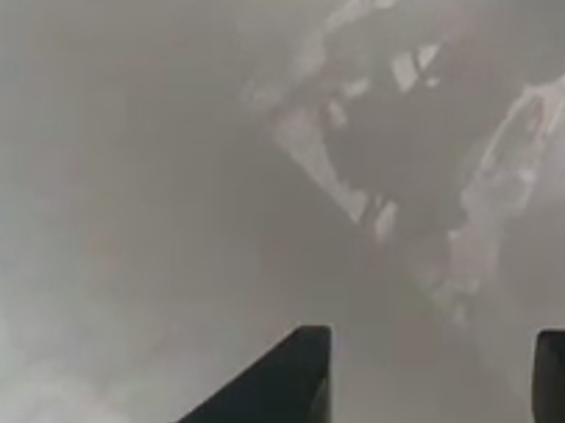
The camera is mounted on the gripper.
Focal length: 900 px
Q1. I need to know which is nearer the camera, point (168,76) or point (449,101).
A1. Looks like point (168,76).

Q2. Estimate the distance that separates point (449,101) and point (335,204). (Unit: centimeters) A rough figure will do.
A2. It comes to 10 centimeters.

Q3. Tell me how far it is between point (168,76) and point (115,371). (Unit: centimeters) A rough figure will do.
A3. About 10 centimeters.

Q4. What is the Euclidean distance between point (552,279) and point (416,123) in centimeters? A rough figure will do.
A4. I'd say 8 centimeters.

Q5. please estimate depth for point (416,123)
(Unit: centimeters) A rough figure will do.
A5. Point (416,123) sits about 35 centimeters away.

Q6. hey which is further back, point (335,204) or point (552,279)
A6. Point (552,279) is the more distant one.

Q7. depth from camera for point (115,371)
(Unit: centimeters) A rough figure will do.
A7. Somewhere near 22 centimeters.

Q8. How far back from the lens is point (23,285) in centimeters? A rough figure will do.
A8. The camera is 22 centimeters from point (23,285).

